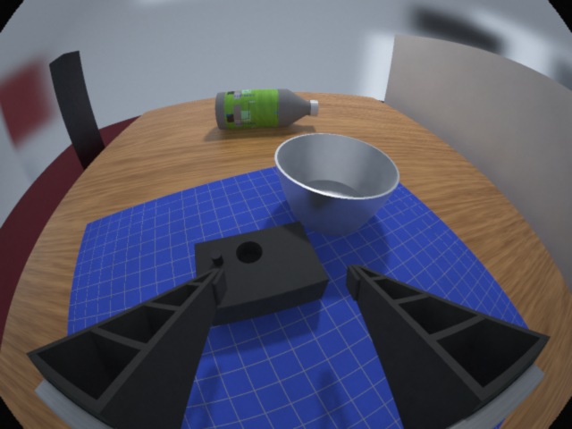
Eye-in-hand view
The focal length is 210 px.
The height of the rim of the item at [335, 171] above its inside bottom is 5 cm.
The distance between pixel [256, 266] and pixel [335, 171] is 15 cm.
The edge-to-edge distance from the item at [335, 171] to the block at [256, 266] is 1 cm.
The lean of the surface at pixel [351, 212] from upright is 13°.
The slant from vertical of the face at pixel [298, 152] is 13°.
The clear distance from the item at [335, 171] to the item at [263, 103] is 14 cm.
